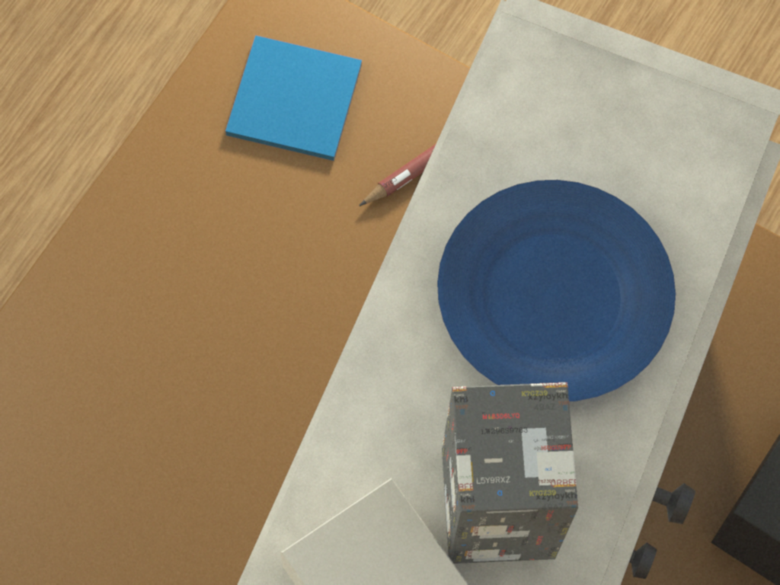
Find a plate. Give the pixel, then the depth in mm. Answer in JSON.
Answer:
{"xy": [557, 288], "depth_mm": 1202}

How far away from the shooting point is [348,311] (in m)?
1.570

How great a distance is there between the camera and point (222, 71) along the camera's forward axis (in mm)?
1649

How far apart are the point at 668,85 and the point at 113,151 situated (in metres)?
1.263

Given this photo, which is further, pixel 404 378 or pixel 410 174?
pixel 410 174

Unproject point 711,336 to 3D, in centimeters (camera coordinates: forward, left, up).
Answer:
(121.8, -20.8, -2.8)

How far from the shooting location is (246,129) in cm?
161.9

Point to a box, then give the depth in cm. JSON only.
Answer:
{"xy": [508, 472], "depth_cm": 103.3}

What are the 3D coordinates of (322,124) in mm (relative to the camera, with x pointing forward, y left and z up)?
(1622, 58, 145)

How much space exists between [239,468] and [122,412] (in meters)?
0.108

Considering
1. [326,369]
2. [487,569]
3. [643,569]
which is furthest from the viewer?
[326,369]

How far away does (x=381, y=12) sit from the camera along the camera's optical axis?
8.154 ft

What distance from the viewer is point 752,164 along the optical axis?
4.073ft

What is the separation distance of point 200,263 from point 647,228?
19.61 inches

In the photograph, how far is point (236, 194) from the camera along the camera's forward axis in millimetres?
1606

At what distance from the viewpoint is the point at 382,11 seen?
2.486 meters

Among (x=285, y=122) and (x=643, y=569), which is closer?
(x=643, y=569)

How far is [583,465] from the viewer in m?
1.164

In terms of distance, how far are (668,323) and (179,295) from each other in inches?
20.68
